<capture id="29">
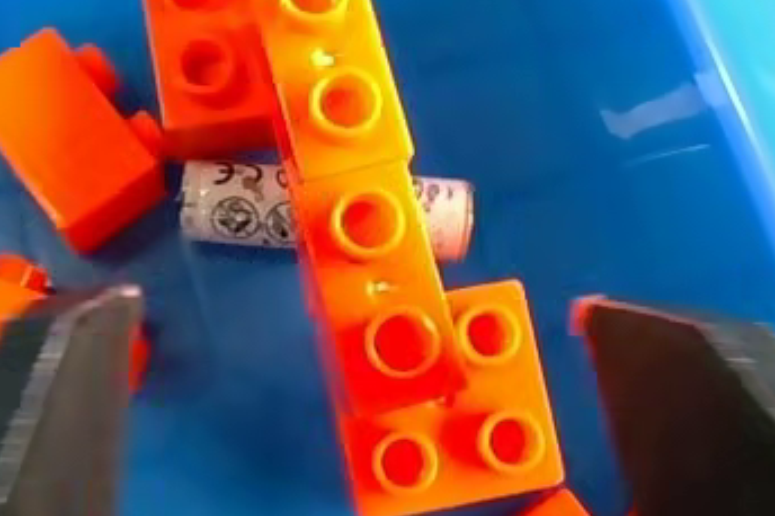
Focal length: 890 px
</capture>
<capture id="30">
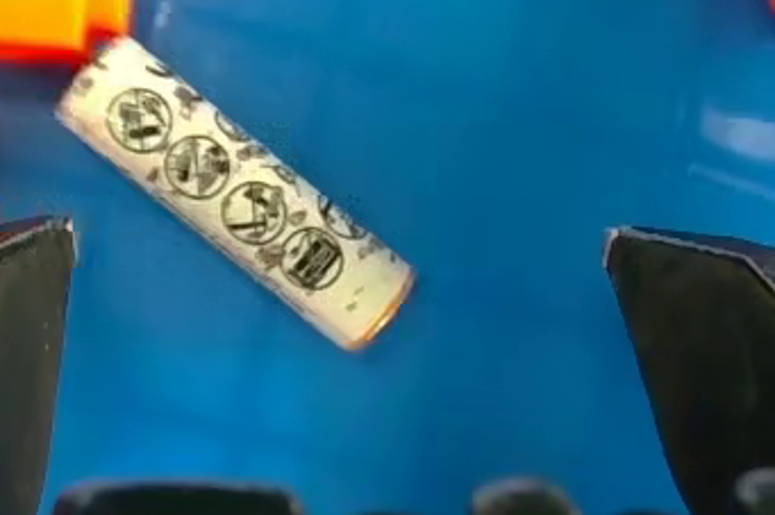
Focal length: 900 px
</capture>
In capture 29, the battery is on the left.
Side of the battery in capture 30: left.
